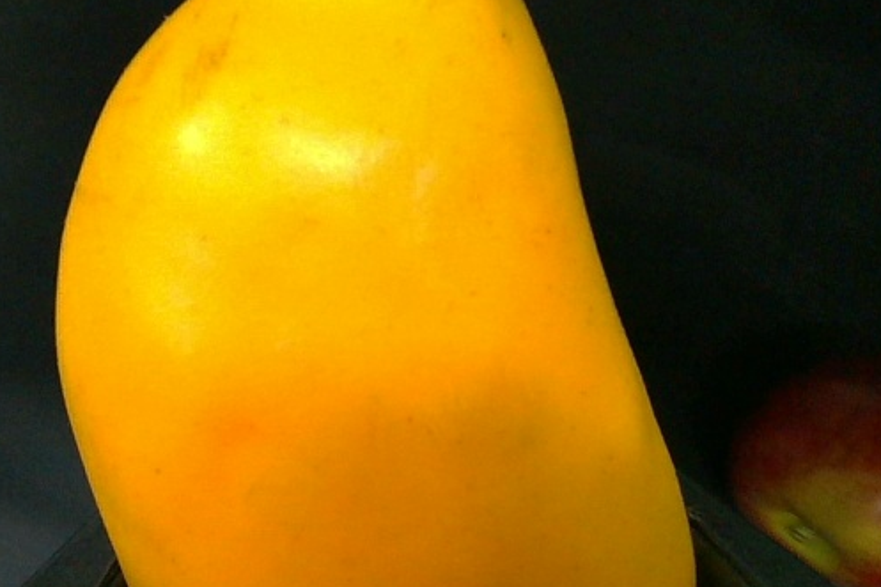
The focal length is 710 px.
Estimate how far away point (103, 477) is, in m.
0.066
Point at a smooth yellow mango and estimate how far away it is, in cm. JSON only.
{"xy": [380, 470], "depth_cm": 5.9}
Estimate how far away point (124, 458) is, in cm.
6.3
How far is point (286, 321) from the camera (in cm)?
5.9
